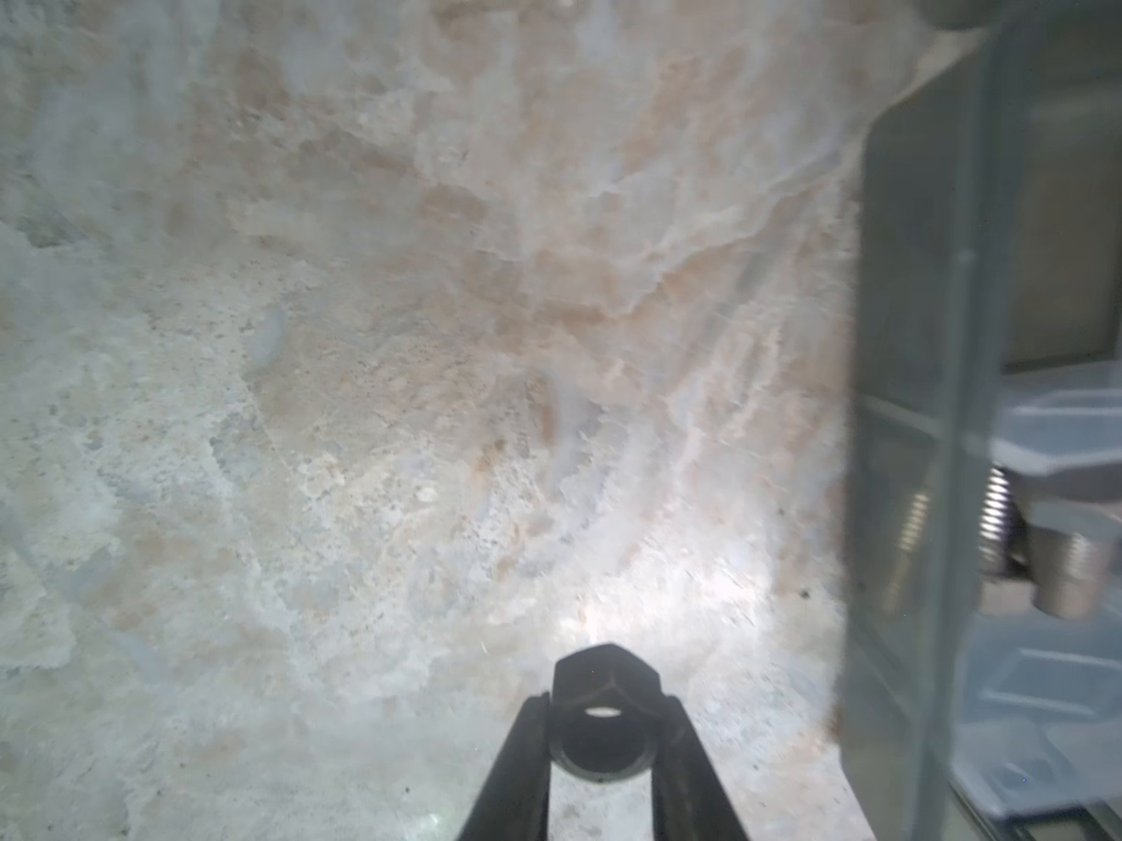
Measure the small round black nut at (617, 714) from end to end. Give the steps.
Physical size ≈ 2.0 cm
Opposite edges: (551, 704), (662, 721)
Size in the image = √((662 − 551)² + (721 − 704)²) = 112 px
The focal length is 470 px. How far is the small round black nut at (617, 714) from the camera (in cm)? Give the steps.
Depth = focal length × physical size ÷ size in the image = 470 × 2.0 ÷ 112 = 8.4 cm
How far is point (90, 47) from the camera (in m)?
0.11
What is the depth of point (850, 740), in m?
0.16
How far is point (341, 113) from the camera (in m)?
0.11
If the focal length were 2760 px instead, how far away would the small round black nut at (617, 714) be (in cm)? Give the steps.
Depth = focal length × physical size ÷ size in the image = 2760 × 2.0 ÷ 112 = 49.3 cm
